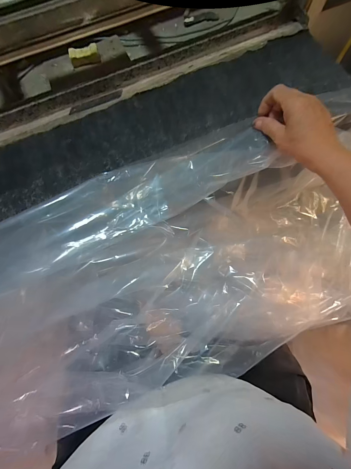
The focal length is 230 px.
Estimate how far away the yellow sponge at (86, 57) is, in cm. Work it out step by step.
Edges: (69, 58), (98, 52)
True span ≈ 5.2 cm
Span in the image = √((98 − 69)² + (58 − 52)²) = 30 px
Depth = focal length × true span / span in the image = 230 × 5.2 / 30 = 39.9 cm
